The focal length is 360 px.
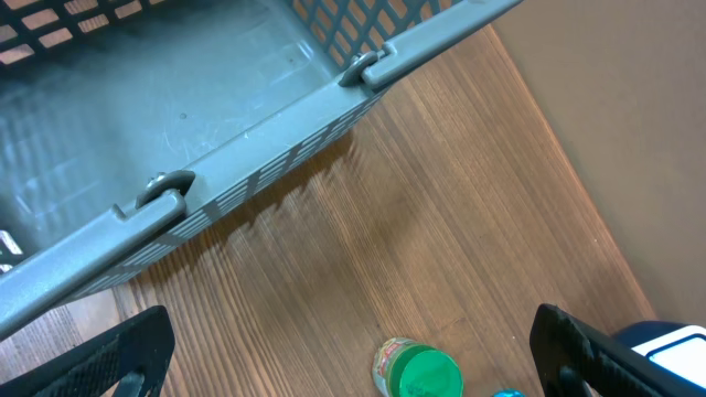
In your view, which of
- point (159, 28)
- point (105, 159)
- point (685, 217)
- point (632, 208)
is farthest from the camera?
point (632, 208)

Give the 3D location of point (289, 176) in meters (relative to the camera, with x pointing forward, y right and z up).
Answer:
(0.429, -0.077, 0.027)

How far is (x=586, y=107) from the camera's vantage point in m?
0.505

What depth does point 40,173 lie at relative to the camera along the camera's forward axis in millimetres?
337

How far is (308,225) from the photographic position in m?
0.422

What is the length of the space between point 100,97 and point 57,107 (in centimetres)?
3.9

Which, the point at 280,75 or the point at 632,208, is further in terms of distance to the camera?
the point at 632,208

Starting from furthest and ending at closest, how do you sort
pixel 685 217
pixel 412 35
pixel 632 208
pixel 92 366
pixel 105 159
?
1. pixel 632 208
2. pixel 685 217
3. pixel 105 159
4. pixel 412 35
5. pixel 92 366

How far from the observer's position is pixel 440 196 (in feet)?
1.564

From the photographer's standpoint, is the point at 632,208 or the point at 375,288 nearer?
the point at 375,288

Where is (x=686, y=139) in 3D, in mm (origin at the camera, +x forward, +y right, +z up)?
(420, 395, 71)

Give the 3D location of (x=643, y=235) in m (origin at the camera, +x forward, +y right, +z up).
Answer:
(0.509, 0.417, -0.052)

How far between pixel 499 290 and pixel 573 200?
0.641ft

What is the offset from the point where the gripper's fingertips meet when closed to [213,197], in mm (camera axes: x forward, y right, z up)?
(43, -53, 34)

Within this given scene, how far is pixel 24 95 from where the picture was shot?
34.5cm

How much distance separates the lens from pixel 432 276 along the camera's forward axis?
44.8cm

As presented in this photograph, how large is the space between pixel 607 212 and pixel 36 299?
64.7cm

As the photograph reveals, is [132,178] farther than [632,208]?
No

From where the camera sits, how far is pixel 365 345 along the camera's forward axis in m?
0.407

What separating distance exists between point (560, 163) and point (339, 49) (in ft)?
1.250

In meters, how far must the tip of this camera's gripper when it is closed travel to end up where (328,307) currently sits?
0.325

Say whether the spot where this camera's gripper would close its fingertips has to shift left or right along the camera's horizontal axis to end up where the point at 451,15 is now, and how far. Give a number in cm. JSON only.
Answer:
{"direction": "right", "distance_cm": 5.0}

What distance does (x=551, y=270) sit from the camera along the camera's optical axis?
49.7cm

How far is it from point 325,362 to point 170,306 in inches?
6.88

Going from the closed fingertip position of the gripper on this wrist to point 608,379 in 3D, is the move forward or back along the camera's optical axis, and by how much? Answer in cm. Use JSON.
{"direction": "back", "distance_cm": 2.8}

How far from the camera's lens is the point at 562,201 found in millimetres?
530

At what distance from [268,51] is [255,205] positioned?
184 millimetres
